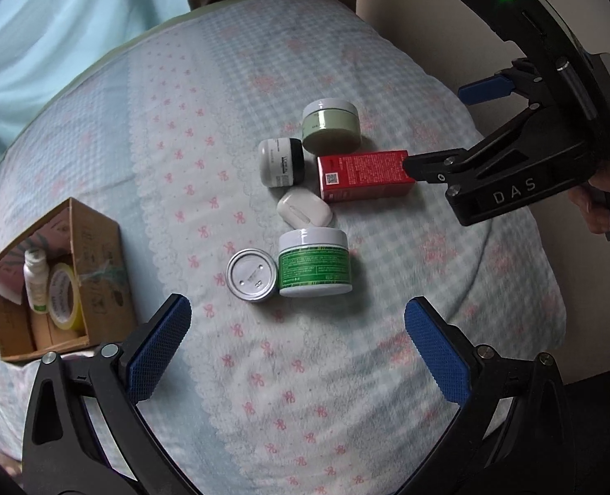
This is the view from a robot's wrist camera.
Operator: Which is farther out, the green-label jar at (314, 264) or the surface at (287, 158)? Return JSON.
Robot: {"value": "surface at (287, 158)"}
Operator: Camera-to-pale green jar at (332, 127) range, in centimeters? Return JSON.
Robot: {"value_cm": 24.2}
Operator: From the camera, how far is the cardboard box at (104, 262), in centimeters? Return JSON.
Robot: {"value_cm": 23.5}
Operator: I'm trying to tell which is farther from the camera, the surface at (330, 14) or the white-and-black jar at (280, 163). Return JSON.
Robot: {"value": "surface at (330, 14)"}
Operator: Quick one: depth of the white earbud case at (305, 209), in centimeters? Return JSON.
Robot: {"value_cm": 27.4}
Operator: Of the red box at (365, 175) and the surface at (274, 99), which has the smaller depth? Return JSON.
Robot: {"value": "red box at (365, 175)"}
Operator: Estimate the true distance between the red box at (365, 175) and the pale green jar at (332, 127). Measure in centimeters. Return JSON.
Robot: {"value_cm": 6.1}
